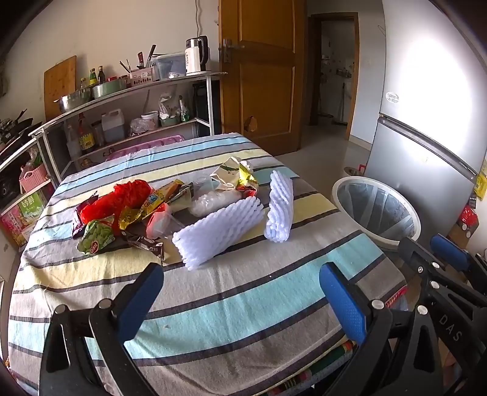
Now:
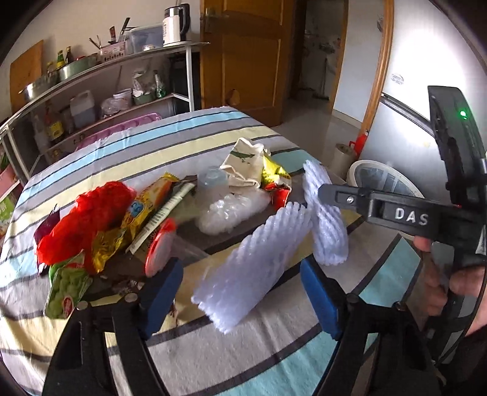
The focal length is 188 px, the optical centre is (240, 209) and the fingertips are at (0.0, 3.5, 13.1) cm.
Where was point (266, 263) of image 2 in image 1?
[223, 230]
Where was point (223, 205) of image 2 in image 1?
[206, 197]
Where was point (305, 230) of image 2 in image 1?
[258, 216]
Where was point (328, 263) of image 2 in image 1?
[275, 240]
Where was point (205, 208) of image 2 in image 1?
[195, 199]
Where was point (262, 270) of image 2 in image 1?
[219, 233]
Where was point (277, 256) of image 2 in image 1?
[232, 227]
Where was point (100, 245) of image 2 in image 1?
[125, 216]
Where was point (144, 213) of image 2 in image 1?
[157, 202]
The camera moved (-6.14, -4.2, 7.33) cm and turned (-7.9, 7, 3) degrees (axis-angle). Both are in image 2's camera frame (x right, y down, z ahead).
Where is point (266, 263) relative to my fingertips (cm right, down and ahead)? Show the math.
Same point in image 1: (223, 230)
Lens distortion: small
With the camera's turn undone = (223, 230) rotated by (7.9, -7, -3) degrees = (200, 206)
Shift in x = 200 - 266 = -66 px
Pixels from centre = 200 - 240 = -40 px
Depth = (focal length * move right - pixels from centre * move ahead) / shift = (188 * (-6.14) - (-40) * 7.33) / (-66) = (-1154.32 - (-293.2)) / (-66) = -861.12 / (-66) = 13.0 cm
Right of the camera ~ 1.9 cm
Down from the camera ~ 3.9 cm
From the fingertips = (right, down, depth) - fingertips = (1.9, 3.9, 13.0) - (0.0, 3.5, 13.1) = (1.9, 0.4, -0.1) cm
Between the fingers? yes
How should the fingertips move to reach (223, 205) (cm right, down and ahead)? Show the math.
Same point in image 1: (206, 197)
Lens distortion: small
With the camera's turn undone = (206, 197) rotated by (7.9, -7, -3) degrees = (179, 172)
Shift in x = 179 - 223 = -44 px
Pixels from centre = 179 - 240 = -61 px
Depth = (focal length * move right - pixels from centre * move ahead) / shift = (188 * (-6.14) - (-61) * 7.33) / (-44) = (-1154.32 - (-447.13)) / (-44) = -707.19 / (-44) = 16.1 cm
Right of the camera = (x - centre x) * depth / focal length = (223 - 240) * 16.1 / 188 = -1.5 cm
Down from the camera = (y - centre y) * depth / focal length = (205 - 209) * 16.1 / 188 = -0.3 cm
From the fingertips = (right, down, depth) - fingertips = (-1.5, -0.3, 16.1) - (0.0, 3.5, 13.1) = (-1.5, -3.8, 3.0) cm
Between the fingers? no
